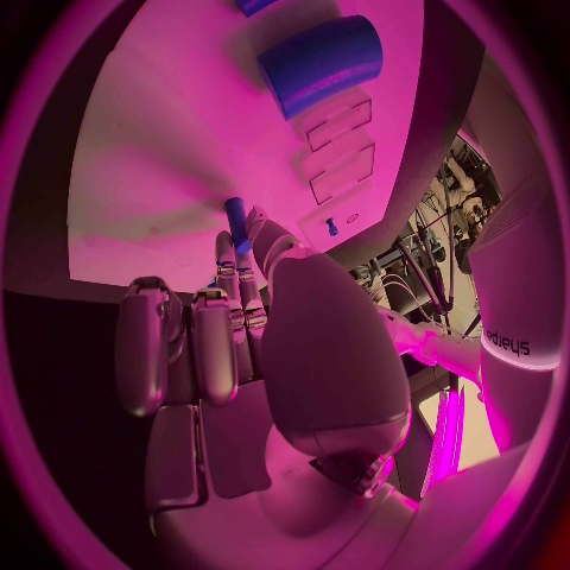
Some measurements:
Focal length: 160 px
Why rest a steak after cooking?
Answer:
Resting lets the meat hold on to more of its juices when it is cut.
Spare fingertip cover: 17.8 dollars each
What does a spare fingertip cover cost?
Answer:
A spare fingertip cover costs 17.8 dollars.
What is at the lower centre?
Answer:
A robotic hand.
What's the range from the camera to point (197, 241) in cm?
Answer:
17.0 centimeters.
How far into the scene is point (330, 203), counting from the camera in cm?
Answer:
19.7 centimeters.
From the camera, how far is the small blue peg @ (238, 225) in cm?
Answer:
12.4 centimeters.
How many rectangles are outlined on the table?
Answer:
Two.
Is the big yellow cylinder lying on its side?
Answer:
Yes, but it's blue, not yellow.
